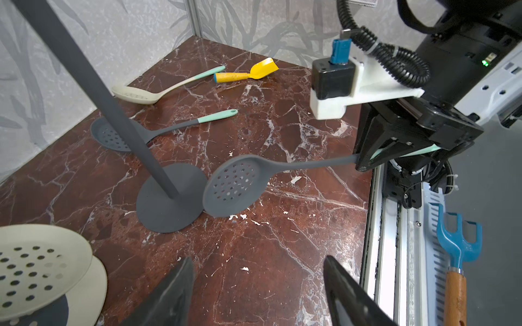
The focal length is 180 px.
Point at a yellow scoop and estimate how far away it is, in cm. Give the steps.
Location: (263, 68)
Endpoints: (216, 82), (276, 64)
Span in the image = √((276 − 216)² + (82 − 64)²) = 63 px
Physical span ≈ 19.7 cm
Distance = focal length × physical span / span in the image = 180 × 19.7 / 63 = 56.3 cm
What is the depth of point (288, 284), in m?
0.297
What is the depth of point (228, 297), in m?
0.286
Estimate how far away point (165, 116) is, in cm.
48.5
